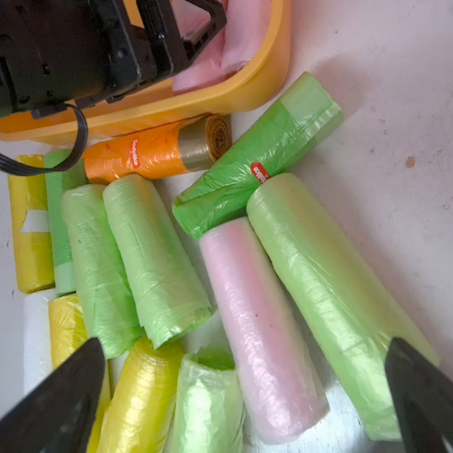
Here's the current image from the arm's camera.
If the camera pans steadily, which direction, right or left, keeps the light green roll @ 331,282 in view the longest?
right
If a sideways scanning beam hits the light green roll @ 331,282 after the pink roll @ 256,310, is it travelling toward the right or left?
right
